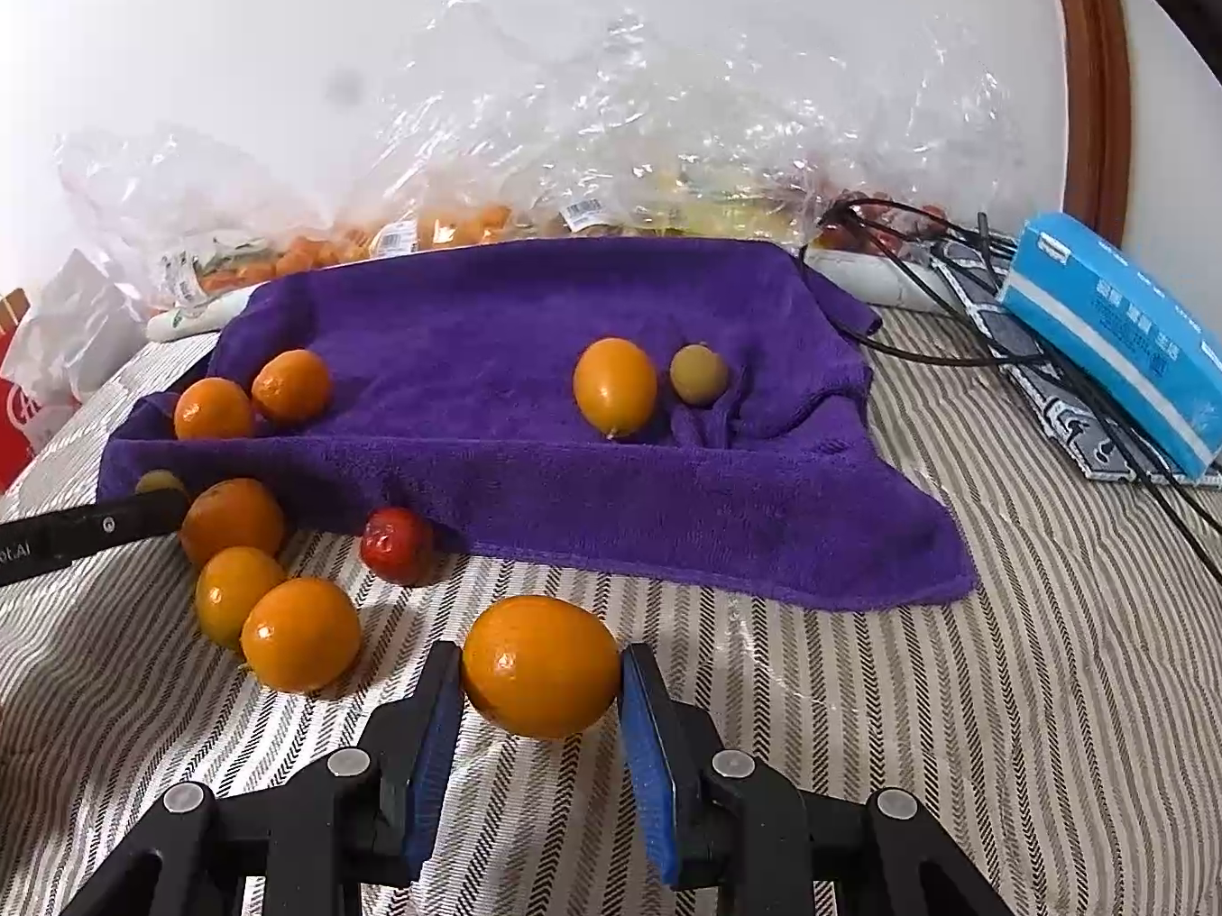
> Starting at the camera, which would the arm touch after the longer straight move, the orange at [537, 662] or the red apple?
1: the red apple 2: the orange
1
> If the photo were flipped vertically, which side would the red apple be on, right or left?
1: left 2: right
1
